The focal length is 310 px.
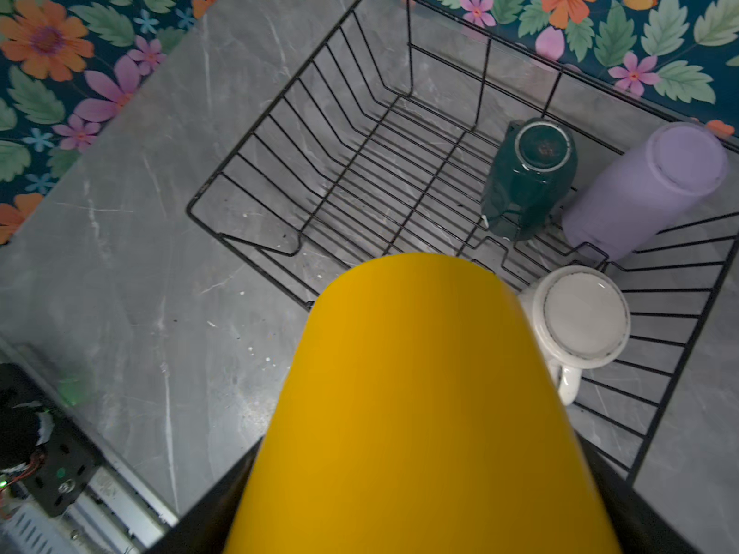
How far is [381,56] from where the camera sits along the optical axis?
479 mm

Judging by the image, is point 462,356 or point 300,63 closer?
point 462,356

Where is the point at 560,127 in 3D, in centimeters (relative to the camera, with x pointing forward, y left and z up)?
(24.2, -16.5, 12.1)

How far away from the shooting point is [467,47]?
0.45 meters

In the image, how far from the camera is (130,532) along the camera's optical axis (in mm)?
408

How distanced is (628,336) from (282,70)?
57.7 centimetres

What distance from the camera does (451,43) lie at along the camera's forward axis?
456 millimetres

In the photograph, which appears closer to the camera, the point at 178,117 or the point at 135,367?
the point at 135,367

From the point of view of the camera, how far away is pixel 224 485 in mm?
72

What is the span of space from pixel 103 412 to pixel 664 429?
2.166 feet

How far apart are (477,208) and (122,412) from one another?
511 millimetres

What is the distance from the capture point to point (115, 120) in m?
0.57

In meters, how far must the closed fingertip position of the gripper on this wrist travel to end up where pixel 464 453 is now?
0.05

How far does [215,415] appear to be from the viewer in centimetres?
41.6

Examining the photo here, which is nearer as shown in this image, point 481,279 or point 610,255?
point 481,279

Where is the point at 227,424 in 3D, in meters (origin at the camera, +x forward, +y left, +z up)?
(0.410, 0.166, -0.165)

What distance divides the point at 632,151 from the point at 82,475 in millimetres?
662

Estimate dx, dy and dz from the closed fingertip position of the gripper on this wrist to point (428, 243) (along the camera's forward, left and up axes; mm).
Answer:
(295, -65, 88)

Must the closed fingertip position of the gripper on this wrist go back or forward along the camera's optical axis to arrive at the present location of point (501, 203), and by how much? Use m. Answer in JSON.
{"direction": "forward", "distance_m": 0.194}

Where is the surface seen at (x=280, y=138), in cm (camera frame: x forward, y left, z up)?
(48.7, 12.9, 19.7)

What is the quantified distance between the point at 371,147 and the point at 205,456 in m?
0.42

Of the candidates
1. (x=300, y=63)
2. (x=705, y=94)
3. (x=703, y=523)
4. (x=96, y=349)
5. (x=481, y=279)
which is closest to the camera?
(x=481, y=279)

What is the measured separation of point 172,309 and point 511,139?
464 millimetres

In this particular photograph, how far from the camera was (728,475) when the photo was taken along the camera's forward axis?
0.27 metres

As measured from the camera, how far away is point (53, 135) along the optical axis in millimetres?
594

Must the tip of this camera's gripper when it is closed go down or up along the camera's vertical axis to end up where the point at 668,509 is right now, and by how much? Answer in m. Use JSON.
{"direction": "down", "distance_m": 0.175}

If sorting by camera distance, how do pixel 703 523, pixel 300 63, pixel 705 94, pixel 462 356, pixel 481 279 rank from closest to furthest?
pixel 462 356
pixel 481 279
pixel 703 523
pixel 705 94
pixel 300 63
